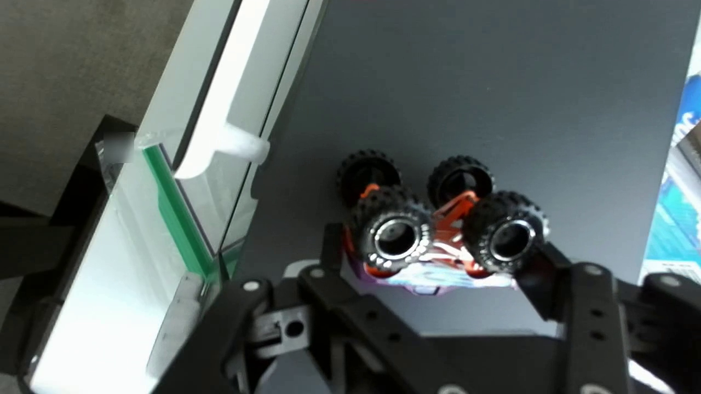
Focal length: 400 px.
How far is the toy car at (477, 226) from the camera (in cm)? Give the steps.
Real span ≈ 6.9 cm
Opposite edges: (349, 219), (548, 231)
Span in pixels = √((548 - 349)² + (231 - 219)²) = 199 px
Distance = focal length × real span / span in pixels = 400 × 6.9 / 199 = 13.9 cm
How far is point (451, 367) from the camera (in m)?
0.08
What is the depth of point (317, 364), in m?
0.12
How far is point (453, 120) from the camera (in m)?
0.19
